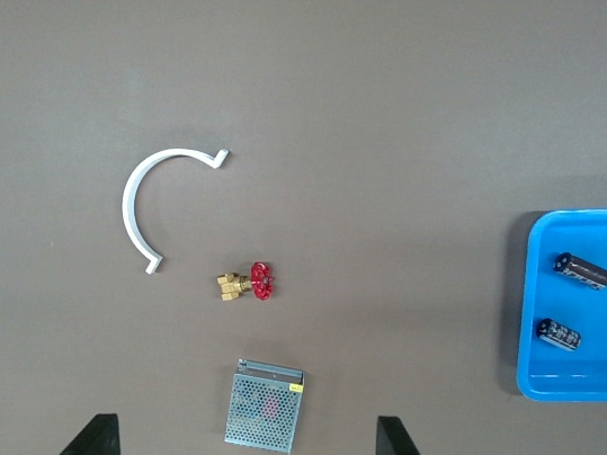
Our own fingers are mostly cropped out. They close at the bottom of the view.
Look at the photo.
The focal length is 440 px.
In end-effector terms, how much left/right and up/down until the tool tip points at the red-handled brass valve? 0.05 m left, 0.01 m up.
